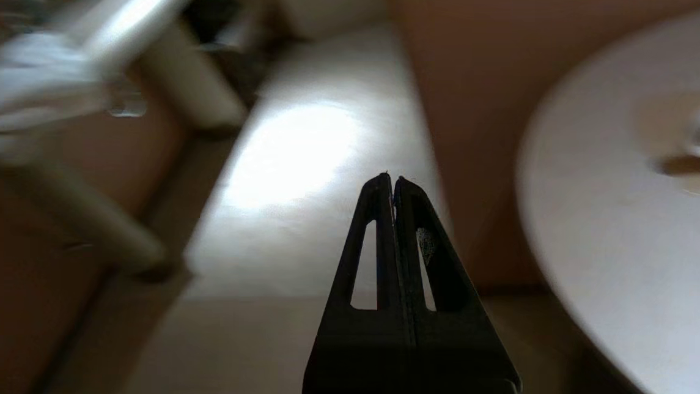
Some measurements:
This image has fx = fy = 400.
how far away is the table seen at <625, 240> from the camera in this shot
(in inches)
14.4 inches
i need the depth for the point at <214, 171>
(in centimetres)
206.8 centimetres
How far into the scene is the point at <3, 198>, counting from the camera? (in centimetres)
145.9 centimetres
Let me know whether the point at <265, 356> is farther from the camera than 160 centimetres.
no
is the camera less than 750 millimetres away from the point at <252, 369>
no
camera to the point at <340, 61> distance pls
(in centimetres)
236.4 centimetres
